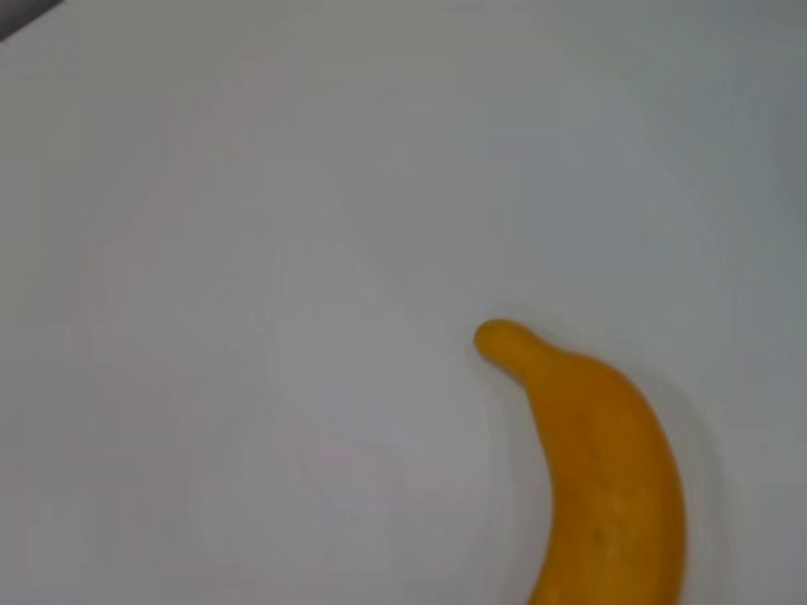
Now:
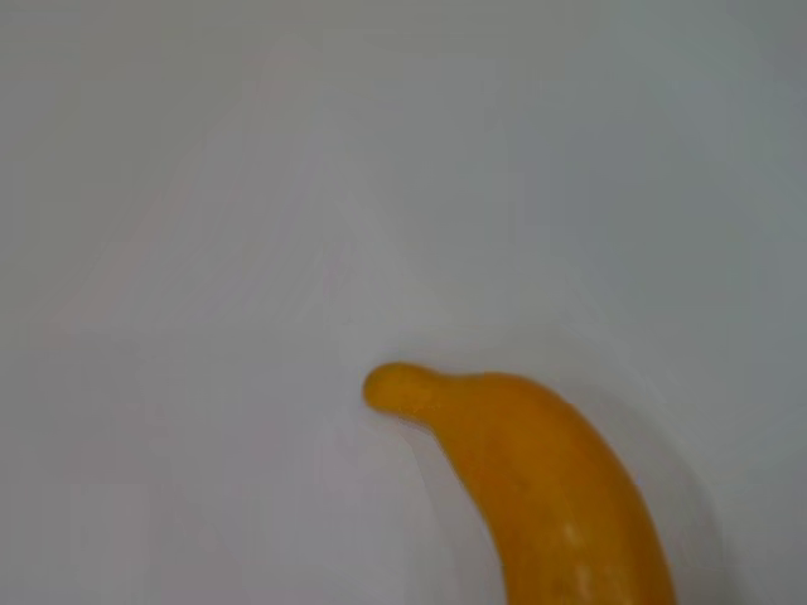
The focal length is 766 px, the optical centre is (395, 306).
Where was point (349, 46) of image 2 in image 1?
[327, 96]
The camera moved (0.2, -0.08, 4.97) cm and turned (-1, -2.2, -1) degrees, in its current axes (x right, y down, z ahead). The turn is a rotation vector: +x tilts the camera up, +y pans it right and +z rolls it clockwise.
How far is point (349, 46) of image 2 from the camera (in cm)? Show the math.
In image 1: (327, 96)
Lens distortion: small
With the camera's turn undone = (327, 96) rotated by (1, 2.2, 1) degrees = (360, 81)
Disparity in y = 81 - 46 = 35 px
Pixels from centre = 81 - 306 = -225 px
Depth = (focal length · move down - pixels from centre · move ahead) / disparity = (766 · (-0.08) - (-225) · 4.97) / 35 = (-61.28 - (-1118.25)) / 35 = 1056.97 / 35 = 30.2 cm
